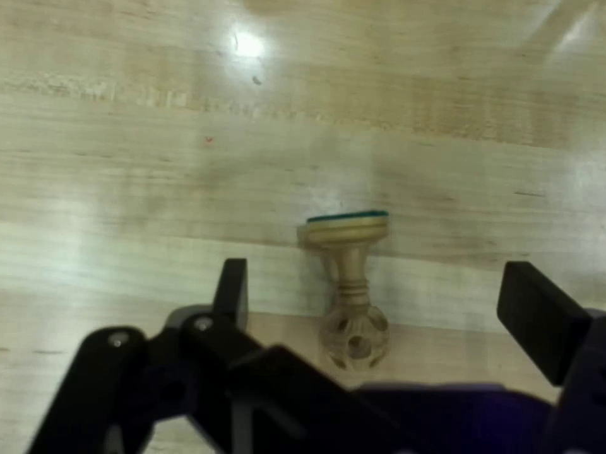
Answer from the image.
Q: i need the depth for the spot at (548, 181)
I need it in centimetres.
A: 19.5 cm
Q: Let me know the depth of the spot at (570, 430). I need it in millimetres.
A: 75 mm
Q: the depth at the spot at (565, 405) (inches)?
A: 3.2 in
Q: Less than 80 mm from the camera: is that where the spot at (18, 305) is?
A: no
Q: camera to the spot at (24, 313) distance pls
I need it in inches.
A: 6.8 in
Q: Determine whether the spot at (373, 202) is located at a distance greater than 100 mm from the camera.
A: yes
